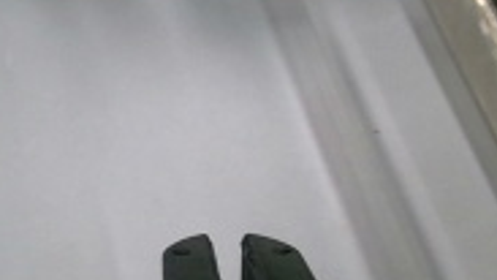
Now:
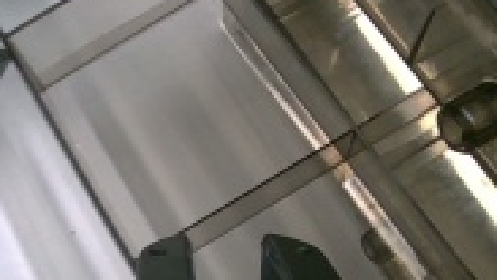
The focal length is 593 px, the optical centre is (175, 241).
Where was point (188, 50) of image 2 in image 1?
out of view
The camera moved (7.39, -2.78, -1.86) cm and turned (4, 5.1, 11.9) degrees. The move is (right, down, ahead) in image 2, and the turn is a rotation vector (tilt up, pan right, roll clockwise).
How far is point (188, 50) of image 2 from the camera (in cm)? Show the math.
Match in image 1: out of view, so can't triangulate
Estimated depth: about 22.6 cm
